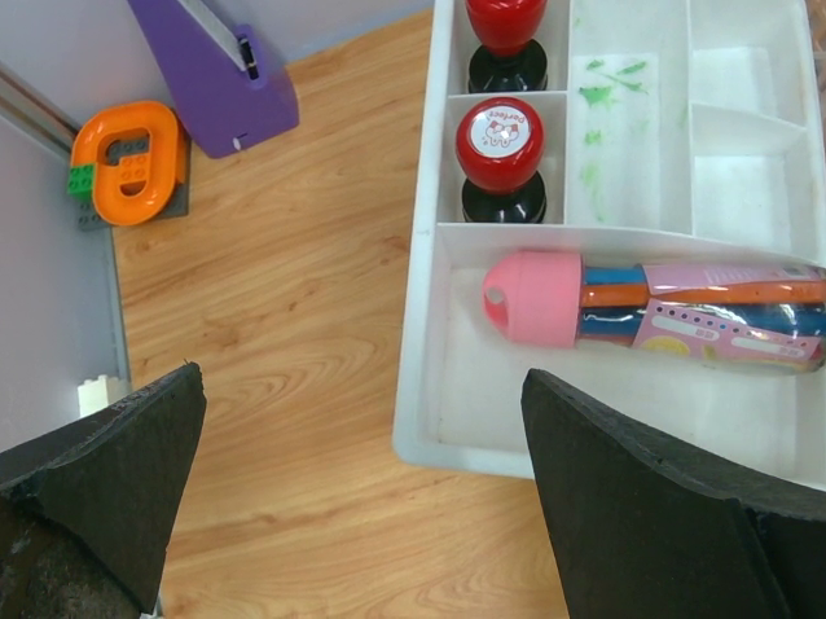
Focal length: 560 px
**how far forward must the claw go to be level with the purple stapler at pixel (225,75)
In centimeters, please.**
39.8 centimeters

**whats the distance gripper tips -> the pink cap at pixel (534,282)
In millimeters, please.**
114 millimeters

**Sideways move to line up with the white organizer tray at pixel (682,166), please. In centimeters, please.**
right 14.2 centimeters

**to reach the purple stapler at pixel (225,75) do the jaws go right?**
no

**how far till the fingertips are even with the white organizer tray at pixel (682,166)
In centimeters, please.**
12.8 centimeters

